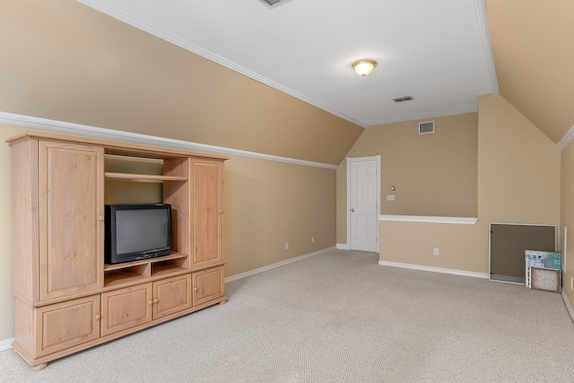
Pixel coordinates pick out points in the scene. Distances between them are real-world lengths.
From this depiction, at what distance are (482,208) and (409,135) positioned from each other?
2.21m

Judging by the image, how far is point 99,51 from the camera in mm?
2772

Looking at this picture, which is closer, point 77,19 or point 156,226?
point 77,19

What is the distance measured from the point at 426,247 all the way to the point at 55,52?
5711mm

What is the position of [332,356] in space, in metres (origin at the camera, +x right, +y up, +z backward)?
(0.38, -1.38, -2.71)

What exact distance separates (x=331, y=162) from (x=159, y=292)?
16.6 ft

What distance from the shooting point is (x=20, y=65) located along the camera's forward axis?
253 cm

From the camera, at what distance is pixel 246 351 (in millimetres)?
2773

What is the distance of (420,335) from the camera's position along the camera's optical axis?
312 cm

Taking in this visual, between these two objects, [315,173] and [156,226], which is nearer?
[156,226]

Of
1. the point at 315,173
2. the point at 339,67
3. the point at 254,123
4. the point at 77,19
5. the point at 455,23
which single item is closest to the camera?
the point at 77,19

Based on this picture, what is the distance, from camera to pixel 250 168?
539cm

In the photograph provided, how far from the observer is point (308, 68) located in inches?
155

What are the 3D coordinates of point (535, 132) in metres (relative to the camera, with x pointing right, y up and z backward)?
(3.66, 0.88, -4.89)

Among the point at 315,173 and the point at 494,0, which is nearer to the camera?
the point at 494,0

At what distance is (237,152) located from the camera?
5083mm

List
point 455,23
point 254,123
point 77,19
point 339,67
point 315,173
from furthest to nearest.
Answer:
1. point 315,173
2. point 254,123
3. point 339,67
4. point 455,23
5. point 77,19

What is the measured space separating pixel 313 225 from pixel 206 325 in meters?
3.98

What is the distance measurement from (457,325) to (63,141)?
160 inches

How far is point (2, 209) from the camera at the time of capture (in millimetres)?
2756

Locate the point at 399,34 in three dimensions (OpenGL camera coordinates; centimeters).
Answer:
(108, 151, -317)

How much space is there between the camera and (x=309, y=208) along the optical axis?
6838mm

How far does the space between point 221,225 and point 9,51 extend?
8.27 feet
